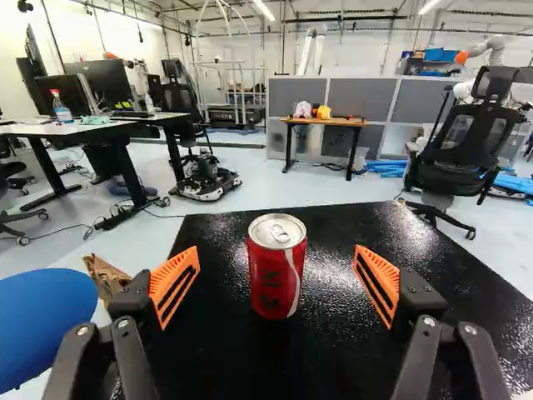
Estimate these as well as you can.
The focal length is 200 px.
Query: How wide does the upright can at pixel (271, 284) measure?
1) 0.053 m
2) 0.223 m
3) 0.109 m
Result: 1) 0.053 m
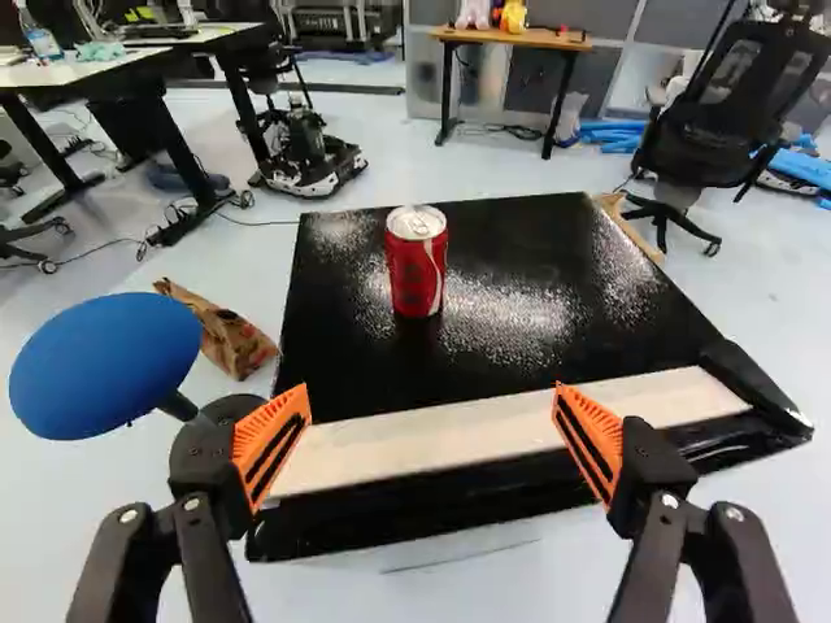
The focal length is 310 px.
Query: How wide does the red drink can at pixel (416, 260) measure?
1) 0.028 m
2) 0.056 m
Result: 2) 0.056 m
